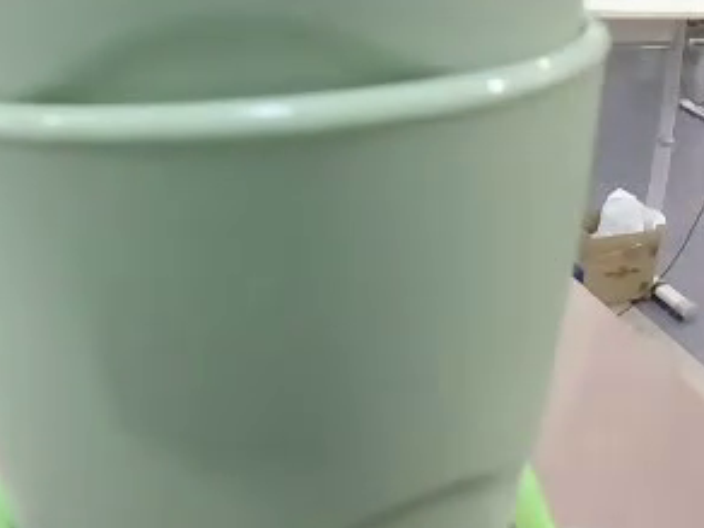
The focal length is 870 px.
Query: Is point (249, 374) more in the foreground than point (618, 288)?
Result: yes
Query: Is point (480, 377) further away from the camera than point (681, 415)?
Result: no
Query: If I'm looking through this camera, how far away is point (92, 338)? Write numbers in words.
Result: six centimetres
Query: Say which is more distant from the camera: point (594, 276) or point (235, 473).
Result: point (594, 276)
